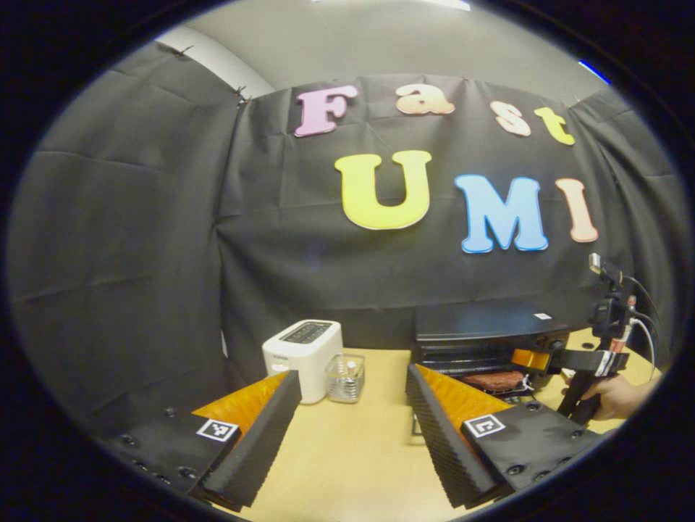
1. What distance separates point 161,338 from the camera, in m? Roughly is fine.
About 0.52 m from the camera.
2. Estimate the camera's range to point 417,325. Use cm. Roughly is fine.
The depth is 48 cm.
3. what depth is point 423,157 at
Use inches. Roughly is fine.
30 in.
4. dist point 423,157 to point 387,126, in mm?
Looks like 239 mm.
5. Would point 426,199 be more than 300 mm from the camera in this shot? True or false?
True
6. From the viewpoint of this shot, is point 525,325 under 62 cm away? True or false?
True
